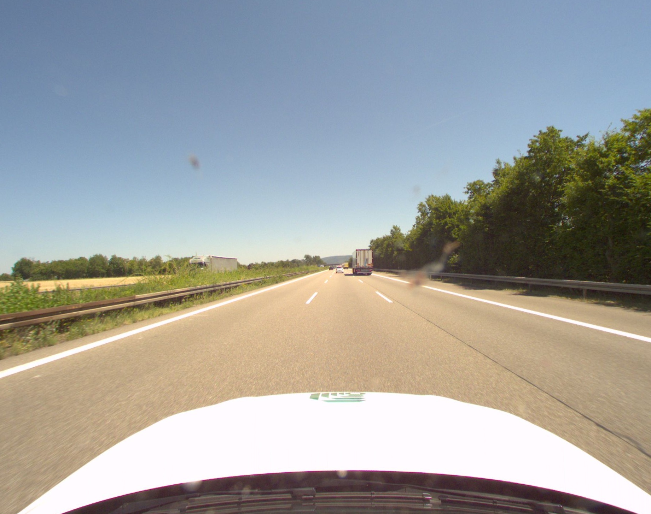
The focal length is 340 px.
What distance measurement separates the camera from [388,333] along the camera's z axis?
753cm

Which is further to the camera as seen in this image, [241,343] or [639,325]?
[639,325]

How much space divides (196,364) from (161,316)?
6.38 metres

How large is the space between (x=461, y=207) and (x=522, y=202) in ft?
39.5

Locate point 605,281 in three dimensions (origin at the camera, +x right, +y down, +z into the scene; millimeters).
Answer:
(12601, 1105, 15087)

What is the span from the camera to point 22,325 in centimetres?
706

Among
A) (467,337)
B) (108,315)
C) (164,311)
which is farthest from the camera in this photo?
(164,311)

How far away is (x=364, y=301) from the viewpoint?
14608mm

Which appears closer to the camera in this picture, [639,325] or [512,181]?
[639,325]

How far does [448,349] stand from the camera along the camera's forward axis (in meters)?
6.03

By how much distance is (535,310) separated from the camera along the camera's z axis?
35.1 ft

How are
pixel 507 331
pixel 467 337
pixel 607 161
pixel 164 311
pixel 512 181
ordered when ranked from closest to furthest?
pixel 467 337 → pixel 507 331 → pixel 164 311 → pixel 607 161 → pixel 512 181

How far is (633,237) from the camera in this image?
552 inches

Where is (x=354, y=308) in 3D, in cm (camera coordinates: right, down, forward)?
(105, 182, 1209)

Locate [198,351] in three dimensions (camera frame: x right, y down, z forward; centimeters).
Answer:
(-230, 171, 626)

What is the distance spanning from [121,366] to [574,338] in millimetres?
8183

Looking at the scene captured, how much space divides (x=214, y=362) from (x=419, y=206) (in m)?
44.1

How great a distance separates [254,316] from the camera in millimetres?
10635

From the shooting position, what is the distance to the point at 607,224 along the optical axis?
1547 cm

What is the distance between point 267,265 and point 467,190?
71.1 ft

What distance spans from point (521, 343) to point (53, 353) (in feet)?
28.5

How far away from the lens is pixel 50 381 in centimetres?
483

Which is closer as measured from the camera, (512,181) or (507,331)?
(507,331)
